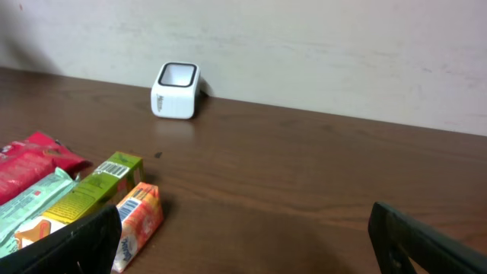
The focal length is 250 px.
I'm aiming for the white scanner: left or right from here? left
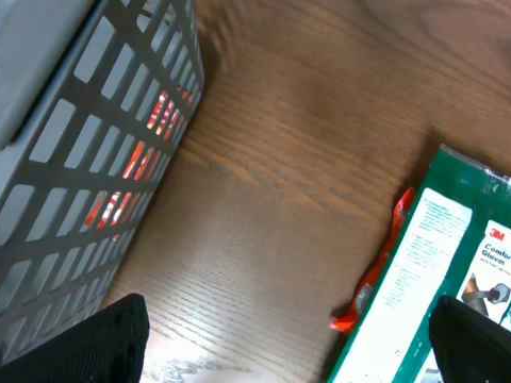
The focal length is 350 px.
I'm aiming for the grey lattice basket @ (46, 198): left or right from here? left
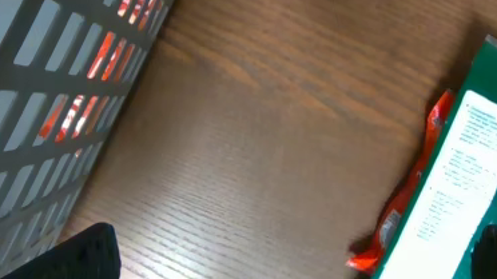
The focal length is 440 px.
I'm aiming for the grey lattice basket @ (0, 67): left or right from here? left
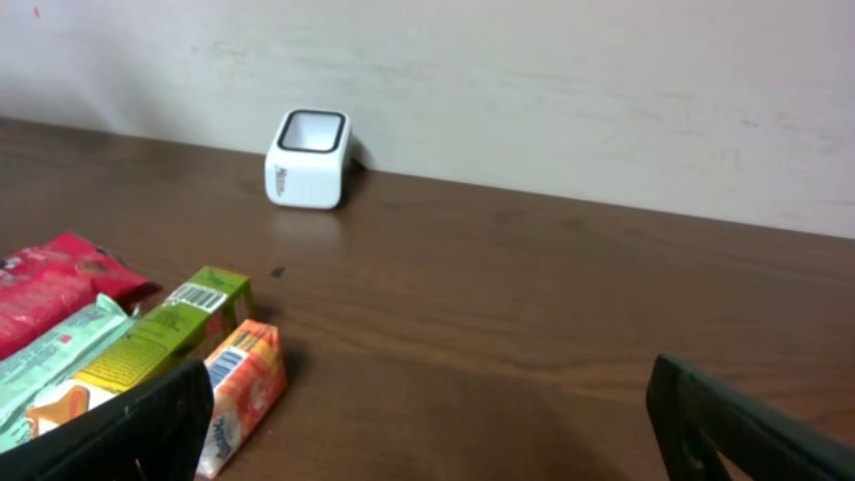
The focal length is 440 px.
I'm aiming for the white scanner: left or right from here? left
